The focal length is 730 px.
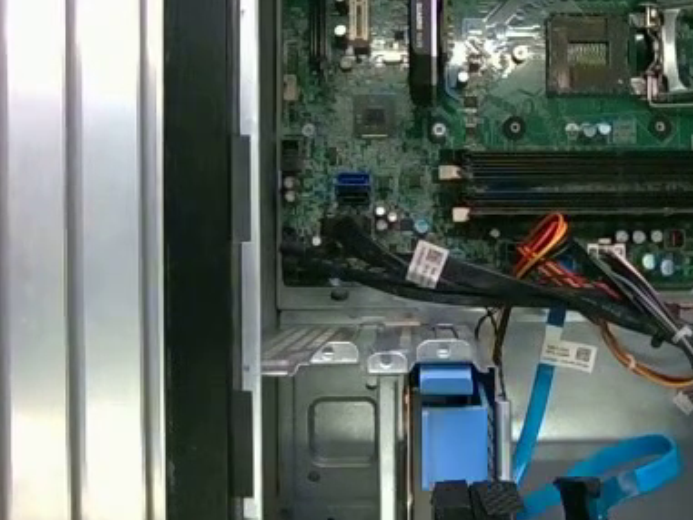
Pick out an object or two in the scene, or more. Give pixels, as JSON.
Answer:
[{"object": "blue flat wire", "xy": [612, 471]}]

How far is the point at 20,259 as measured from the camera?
404 mm

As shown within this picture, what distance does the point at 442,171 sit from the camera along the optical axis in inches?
13.59

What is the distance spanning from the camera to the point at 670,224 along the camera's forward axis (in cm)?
35.1

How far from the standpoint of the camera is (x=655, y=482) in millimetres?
240

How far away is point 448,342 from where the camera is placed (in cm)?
22.5

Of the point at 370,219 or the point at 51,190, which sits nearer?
the point at 370,219

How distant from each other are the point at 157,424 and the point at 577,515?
232 millimetres

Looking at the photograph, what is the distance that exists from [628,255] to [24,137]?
323 mm

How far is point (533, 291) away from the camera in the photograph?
0.955ft

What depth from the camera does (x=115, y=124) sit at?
398 millimetres

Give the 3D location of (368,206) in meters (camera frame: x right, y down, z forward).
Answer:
(0.011, -0.027, 0.365)

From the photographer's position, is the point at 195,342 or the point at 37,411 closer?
the point at 195,342

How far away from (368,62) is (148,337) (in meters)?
0.19

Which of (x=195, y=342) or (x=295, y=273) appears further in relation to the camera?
(x=295, y=273)

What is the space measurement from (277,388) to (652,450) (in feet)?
0.65

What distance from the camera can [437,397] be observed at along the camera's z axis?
9.04 inches

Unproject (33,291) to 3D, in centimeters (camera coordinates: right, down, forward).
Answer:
(-16.6, 1.7, 40.4)
